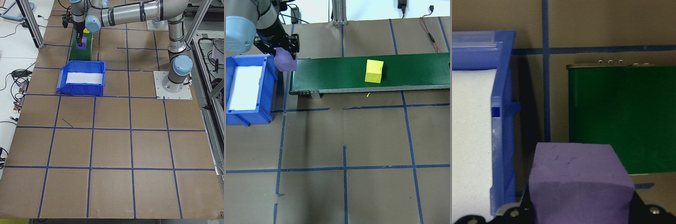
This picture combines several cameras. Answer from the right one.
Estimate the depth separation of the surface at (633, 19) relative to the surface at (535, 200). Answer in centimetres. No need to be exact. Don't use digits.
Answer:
twenty-two centimetres
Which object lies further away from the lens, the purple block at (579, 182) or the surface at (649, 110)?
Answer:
the surface at (649, 110)
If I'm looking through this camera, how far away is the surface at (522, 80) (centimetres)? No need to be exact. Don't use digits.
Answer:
thirty-six centimetres
